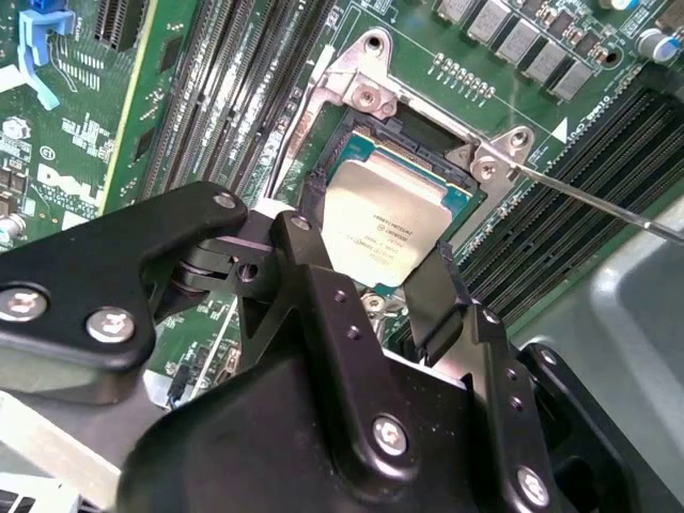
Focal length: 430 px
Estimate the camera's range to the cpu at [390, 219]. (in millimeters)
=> 147 millimeters
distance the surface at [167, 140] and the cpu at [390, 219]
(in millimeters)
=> 79 millimeters
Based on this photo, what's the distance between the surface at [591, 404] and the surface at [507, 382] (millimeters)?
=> 30 millimeters
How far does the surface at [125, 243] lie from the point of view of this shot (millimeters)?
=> 78 millimeters
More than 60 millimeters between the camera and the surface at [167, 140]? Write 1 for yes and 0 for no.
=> 1
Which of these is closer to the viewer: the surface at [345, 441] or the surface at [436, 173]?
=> the surface at [345, 441]
